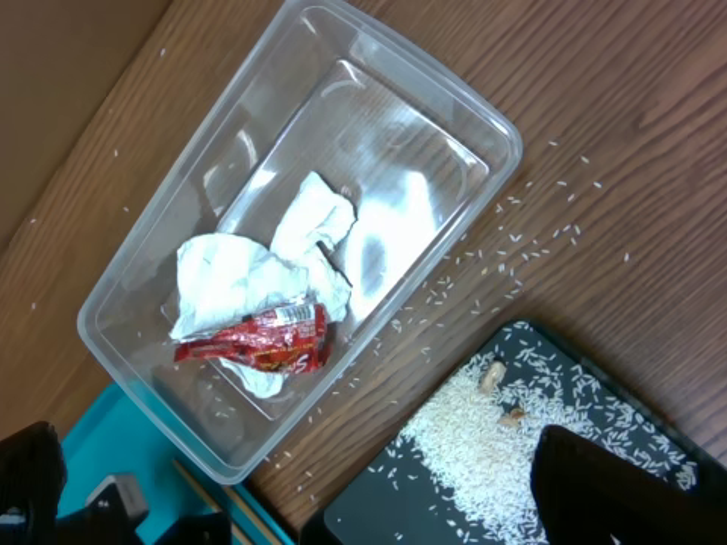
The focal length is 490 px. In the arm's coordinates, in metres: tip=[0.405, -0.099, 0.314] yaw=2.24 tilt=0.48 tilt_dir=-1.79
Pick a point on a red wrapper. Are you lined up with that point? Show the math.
Red wrapper: pixel (274, 342)
Where the gripper would land: (419, 291)
Error right in the image: about -0.116 m
Error up in the image: about -0.046 m
Image right, in the arm's axes = (cos(yaw), sin(yaw)) = (cos(2.24), sin(2.24)) = (-0.620, 0.784)
Image up, in the arm's axes = (-sin(yaw), cos(yaw)) = (-0.784, -0.620)
Move = error right * image right + error up * image up = -0.116 * (-0.620, 0.784) + (-0.046) * (-0.784, -0.620) = (0.108, -0.062) m
Goal = tip + move = (0.405, -0.099) + (0.108, -0.062) = (0.513, -0.161) m
Distance to move = sqrt(0.108^2 + (-0.062)^2) = 0.125 m
Lined up (within 0.02 m)? 0.125 >= 0.02, so no
